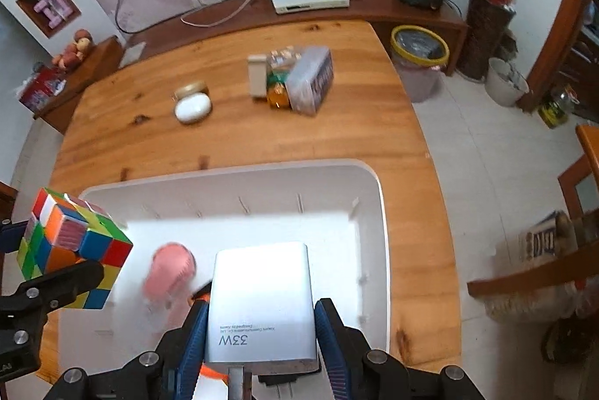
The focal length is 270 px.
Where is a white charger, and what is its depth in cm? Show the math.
Pixel: (260, 306)
Opposite edges: (207, 328), (314, 319)
Span in the image = √((314 - 207)² + (328 - 319)²) = 107 px
Real span ≈ 4.2 cm
Depth = focal length × real span / span in the image = 270 × 4.2 / 107 = 10.6 cm
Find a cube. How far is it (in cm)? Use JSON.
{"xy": [66, 231], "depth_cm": 11.0}
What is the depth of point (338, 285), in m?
0.25
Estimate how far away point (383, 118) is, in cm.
29.8
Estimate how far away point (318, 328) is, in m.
0.10
